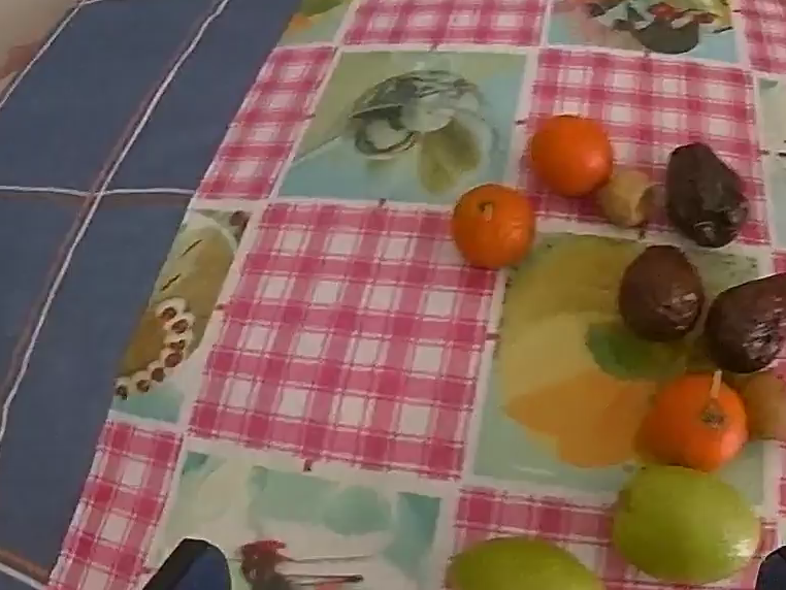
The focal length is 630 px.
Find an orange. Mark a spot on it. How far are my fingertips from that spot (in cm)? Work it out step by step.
Where the fingertips would meet: at (485, 523), depth ~ 13.1 cm
Orange: at (570, 152), depth ~ 26.7 cm
Ahead = object depth - fingertip depth = 26.7 - 13.1 = 13.6 cm
Right of the fingertips ~ 3.7 cm
Down from the fingertips ~ -12.5 cm
Total distance = sqrt(ahead**2 + right**2 + down**2) = sqrt(13.6**2 + 3.7**2 + (-12.5)**2) = 18.8 cm
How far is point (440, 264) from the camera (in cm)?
28.0
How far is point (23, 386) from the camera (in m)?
0.271
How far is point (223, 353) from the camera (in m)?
0.268
